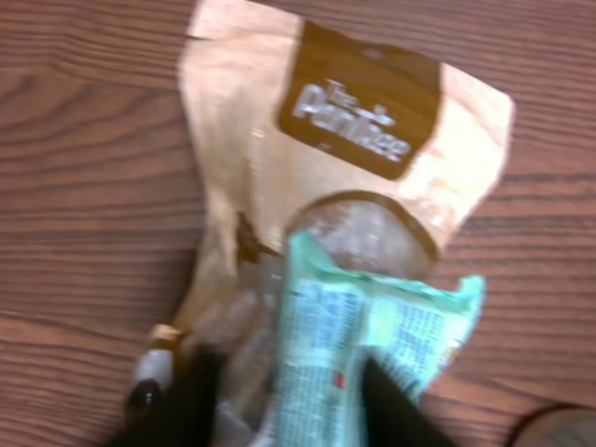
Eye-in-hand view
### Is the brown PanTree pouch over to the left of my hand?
No.

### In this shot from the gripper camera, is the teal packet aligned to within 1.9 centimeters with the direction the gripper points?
No.

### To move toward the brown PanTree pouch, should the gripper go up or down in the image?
Up.

